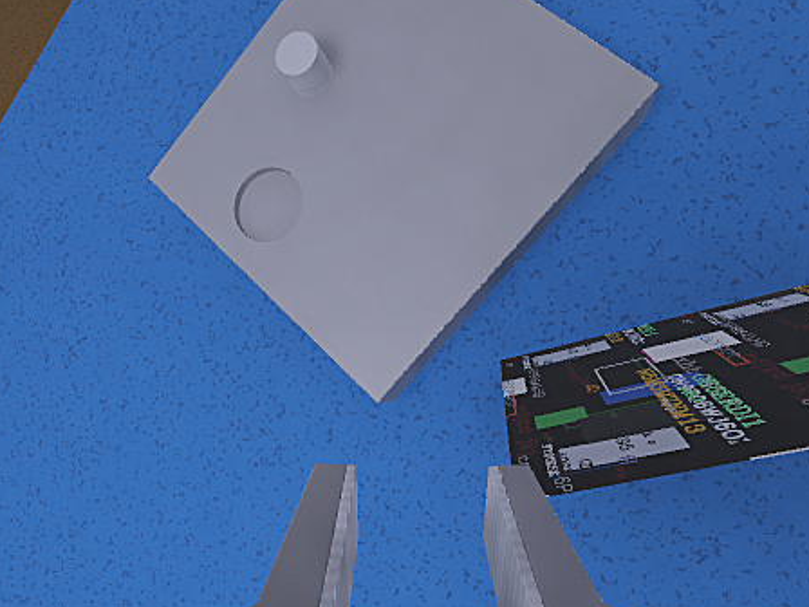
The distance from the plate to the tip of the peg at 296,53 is 0.8 in.
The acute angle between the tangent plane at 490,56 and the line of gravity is 90°.
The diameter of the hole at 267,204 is 1.5 in.
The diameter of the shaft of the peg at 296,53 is 0.8 in.
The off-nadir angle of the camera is 18°.
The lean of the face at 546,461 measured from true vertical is 23°.
